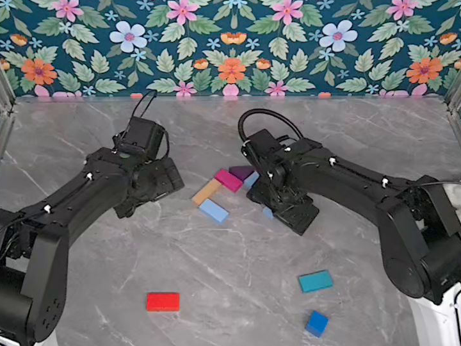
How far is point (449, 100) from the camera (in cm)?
125.0
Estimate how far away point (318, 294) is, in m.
0.904
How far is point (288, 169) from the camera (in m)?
0.738
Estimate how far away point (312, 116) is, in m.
1.196
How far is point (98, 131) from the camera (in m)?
1.175
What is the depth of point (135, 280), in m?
0.923
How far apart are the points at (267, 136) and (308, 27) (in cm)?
40.0
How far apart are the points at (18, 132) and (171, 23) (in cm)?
46.6
